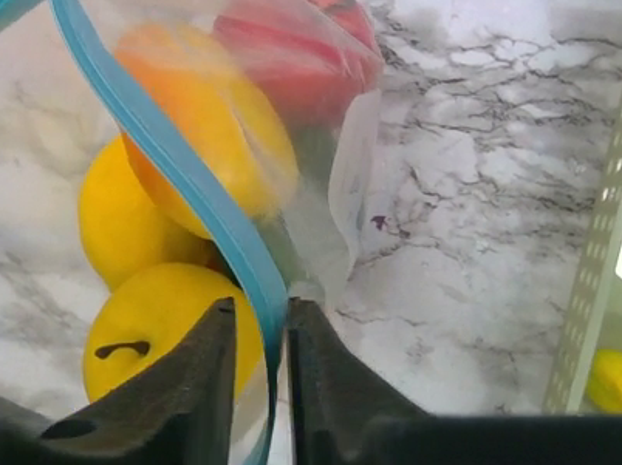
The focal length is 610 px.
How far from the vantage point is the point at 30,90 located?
413 mm

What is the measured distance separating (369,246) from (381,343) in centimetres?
6.1

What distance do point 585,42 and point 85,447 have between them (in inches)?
14.08

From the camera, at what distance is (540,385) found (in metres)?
0.360

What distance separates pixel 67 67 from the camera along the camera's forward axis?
1.334 feet

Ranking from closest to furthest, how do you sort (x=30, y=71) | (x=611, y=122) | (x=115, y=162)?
(x=115, y=162), (x=611, y=122), (x=30, y=71)

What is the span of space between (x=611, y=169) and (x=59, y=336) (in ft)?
1.200

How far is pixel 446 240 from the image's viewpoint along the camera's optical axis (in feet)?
1.200

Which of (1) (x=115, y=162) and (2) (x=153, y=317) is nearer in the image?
(2) (x=153, y=317)

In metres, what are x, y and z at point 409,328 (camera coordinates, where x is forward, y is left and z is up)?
(0.373, -0.060, -0.059)

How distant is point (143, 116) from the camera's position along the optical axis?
0.394 feet

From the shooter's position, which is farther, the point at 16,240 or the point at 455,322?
the point at 16,240

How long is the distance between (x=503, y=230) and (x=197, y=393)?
0.303 m

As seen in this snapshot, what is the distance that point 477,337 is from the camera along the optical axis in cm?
36.5

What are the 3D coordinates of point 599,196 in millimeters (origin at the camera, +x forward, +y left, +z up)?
(343, -161, 20)

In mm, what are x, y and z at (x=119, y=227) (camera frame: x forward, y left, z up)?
(260, 83, 2)

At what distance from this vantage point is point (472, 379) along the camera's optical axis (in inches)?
14.46

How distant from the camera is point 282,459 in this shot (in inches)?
15.47

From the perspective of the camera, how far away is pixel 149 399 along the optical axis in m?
0.085

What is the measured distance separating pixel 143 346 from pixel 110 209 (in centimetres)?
6.7

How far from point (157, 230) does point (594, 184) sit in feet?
0.805

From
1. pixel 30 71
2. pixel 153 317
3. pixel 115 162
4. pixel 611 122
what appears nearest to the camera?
pixel 153 317
